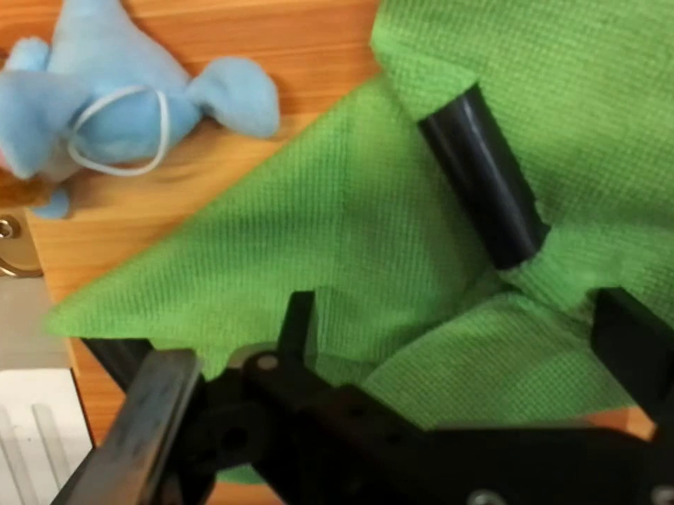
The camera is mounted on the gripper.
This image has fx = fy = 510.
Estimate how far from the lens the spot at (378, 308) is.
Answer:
172 millimetres.
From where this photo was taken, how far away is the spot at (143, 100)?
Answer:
150 millimetres.
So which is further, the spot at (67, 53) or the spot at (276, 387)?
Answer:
The spot at (67, 53).
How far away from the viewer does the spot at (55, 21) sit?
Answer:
171 millimetres.
